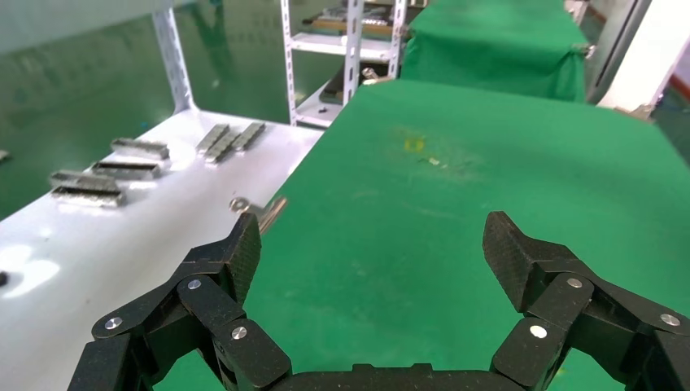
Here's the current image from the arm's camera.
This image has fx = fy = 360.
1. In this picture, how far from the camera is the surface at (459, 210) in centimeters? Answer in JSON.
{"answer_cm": 47.9}
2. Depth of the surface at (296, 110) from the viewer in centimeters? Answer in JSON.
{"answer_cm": 172.8}
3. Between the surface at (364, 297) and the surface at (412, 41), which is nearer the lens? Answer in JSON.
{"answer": "surface at (364, 297)"}
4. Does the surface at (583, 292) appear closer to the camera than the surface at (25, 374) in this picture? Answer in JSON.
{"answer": true}
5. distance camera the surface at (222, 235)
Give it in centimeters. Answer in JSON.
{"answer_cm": 58.5}
